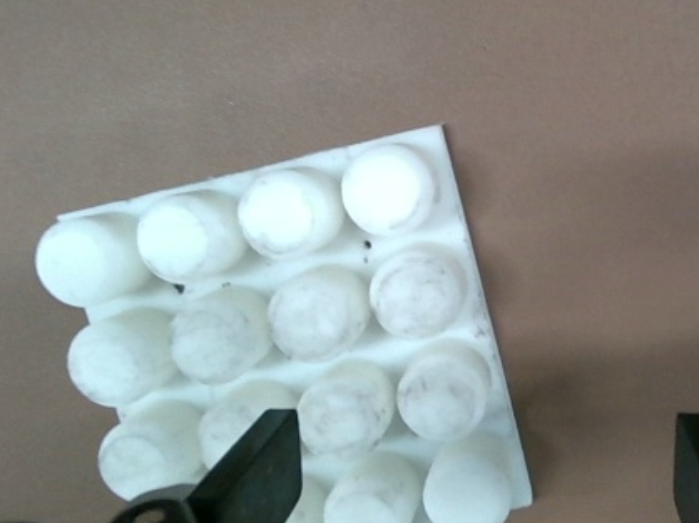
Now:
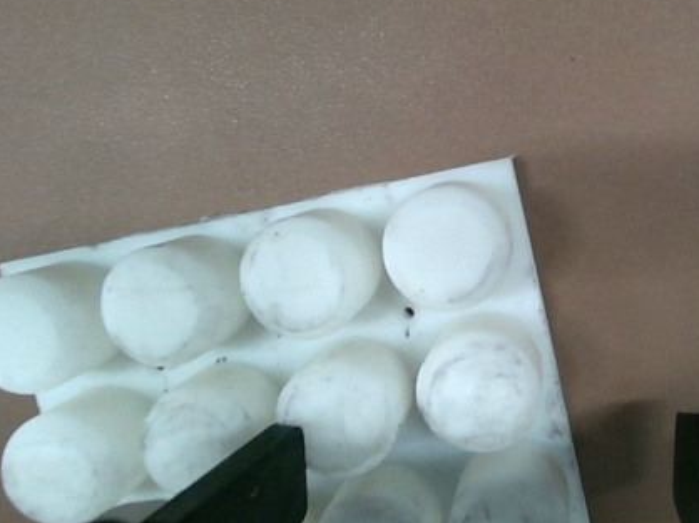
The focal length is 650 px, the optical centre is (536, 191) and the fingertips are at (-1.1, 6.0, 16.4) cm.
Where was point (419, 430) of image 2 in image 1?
[375, 330]
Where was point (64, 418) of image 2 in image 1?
[112, 323]
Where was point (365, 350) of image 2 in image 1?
[333, 271]
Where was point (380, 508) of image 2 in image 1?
[346, 385]
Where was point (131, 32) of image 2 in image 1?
[151, 38]
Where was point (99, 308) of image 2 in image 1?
[135, 240]
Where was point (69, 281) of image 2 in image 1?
[112, 223]
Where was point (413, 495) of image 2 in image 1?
[371, 377]
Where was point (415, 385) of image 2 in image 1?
[369, 292]
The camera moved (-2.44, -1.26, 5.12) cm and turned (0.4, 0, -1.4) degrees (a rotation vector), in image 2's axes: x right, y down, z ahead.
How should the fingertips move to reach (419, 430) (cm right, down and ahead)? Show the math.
Same point in image 1: (375, 330)
Lens distortion: small
Corrected for the turn = (375, 330) rotated by (-0.4, 0, 1.4) degrees = (371, 331)
Parallax in y = 331 − 430 = -99 px
Pixels from centre = 331 − 191 = 140 px
Depth = (focal length × move down − pixels from centre × move ahead) / parallax = (650 × (-1.26) − 140 × 5.12) / (-99) = (-819 − 716.8) / (-99) = -1535.8 / (-99) = 15.5 cm
Right of the camera = (x − centre x) × depth / focal length = (419 − 536) × 15.5 / 650 = -2.8 cm
Down from the camera = (y − centre y) × depth / focal length = (430 − 191) × 15.5 / 650 = 5.7 cm
From the fingertips = (right, down, depth) − fingertips = (-2.8, 5.7, 15.5) − (-1.1, 6.0, 16.4) = (-1.7, -0.3, -0.9) cm
Is that point where the fingertips would close? yes
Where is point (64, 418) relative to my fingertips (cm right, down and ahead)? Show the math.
Same point in image 1: (112, 323)
Lens distortion: small
Corrected for the turn = (112, 323) rotated by (-0.4, 0, 1.4) degrees = (108, 317)
Parallax in y = 317 − 418 = -101 px
Pixels from centre = 317 − 191 = 126 px
Depth = (focal length × move down − pixels from centre × move ahead) / parallax = (650 × (-1.26) − 126 × 5.12) / (-101) = (-819 − 645.12) / (-101) = -1464.12 / (-101) = 14.5 cm
Right of the camera ≈ -10.7 cm
Down from the camera ≈ 5.1 cm
From the fingertips = (right, down, depth) − fingertips = (-10.7, 5.1, 14.5) − (-1.1, 6.0, 16.4) = (-9.6, -0.9, -1.9) cm
Is that point where the fingertips would close? no
